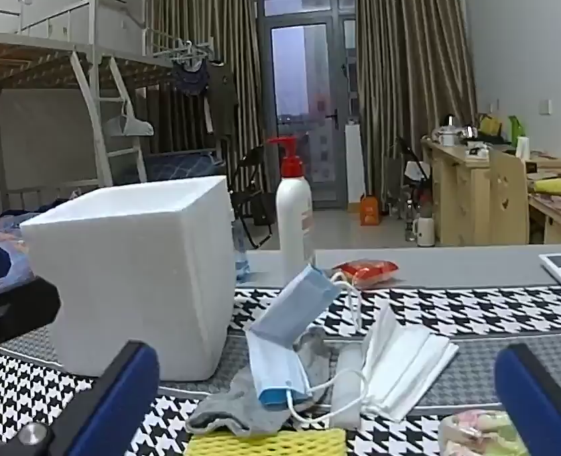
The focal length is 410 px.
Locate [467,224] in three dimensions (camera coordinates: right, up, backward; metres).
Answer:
(0.942, 0.019, -1.928)

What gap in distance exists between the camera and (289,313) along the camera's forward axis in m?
0.371

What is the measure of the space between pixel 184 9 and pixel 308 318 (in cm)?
435.7

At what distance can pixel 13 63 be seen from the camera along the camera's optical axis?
69.71 inches

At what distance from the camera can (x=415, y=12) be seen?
11.079 feet

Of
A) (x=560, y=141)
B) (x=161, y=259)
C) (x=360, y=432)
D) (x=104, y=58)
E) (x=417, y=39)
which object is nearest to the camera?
(x=360, y=432)

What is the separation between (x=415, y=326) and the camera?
41.5 cm

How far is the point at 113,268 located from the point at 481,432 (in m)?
0.309

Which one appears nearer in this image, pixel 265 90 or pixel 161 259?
pixel 161 259

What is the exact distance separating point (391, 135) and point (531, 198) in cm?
289.4

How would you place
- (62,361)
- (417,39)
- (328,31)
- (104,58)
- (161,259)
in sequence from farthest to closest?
(328,31), (417,39), (104,58), (62,361), (161,259)

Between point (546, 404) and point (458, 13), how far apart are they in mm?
4174

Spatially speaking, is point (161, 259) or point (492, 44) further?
point (492, 44)

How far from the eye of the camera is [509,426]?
20.8 centimetres

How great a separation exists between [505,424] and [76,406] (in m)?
0.244

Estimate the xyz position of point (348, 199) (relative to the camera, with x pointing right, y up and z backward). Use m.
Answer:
(0.688, 0.291, -4.149)

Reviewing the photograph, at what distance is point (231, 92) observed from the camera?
3848 millimetres

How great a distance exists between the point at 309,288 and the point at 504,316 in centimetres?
23.4

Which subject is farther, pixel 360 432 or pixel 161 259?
pixel 161 259

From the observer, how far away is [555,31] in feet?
5.295

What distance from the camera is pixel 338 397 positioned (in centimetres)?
30.8

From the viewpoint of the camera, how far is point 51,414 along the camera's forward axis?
1.013 feet

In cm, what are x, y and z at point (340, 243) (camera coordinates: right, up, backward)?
(45.5, -11.6, -312.5)
